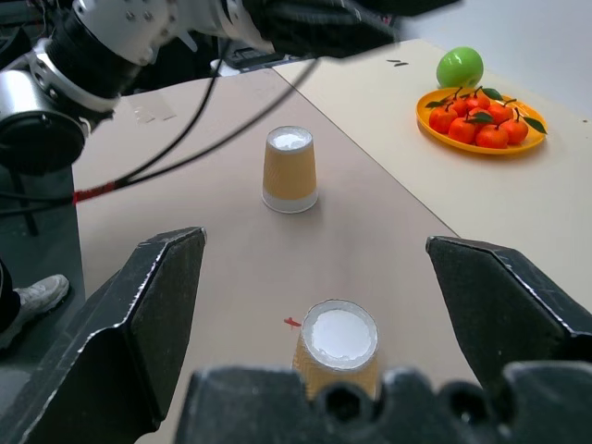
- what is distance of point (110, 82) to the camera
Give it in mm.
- 273 mm.
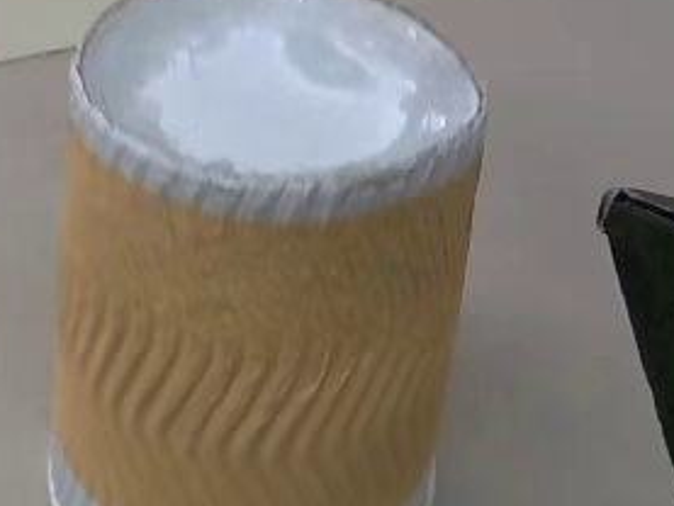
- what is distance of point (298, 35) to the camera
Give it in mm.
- 131 mm.
